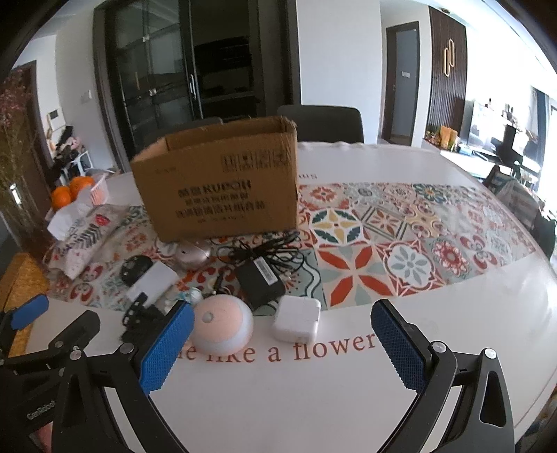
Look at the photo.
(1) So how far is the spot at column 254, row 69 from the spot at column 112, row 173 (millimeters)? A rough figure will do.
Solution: 1442 millimetres
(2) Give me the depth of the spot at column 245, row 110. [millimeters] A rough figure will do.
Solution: 2847 millimetres
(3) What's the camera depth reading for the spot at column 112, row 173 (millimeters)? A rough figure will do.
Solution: 1344 millimetres
